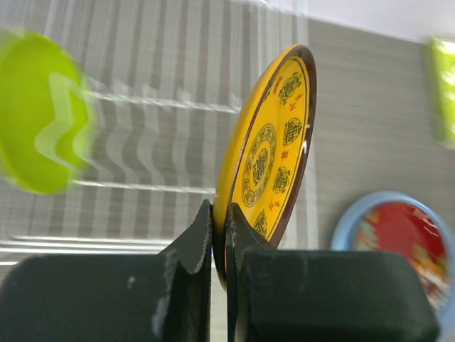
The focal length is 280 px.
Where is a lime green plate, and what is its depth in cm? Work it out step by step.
Pixel: (46, 112)
Edges: (47, 38), (47, 194)
Size in the image = 194 - 38 = 156 px
Real size ~ 14.9 cm
Depth = focal length * real size / size in the image = 280 * 14.9 / 156 = 26.7 cm
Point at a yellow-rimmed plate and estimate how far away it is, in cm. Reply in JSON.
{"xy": [266, 156], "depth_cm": 19.1}
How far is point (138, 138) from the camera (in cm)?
35.8
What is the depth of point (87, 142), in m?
0.339
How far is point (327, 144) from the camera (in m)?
0.417
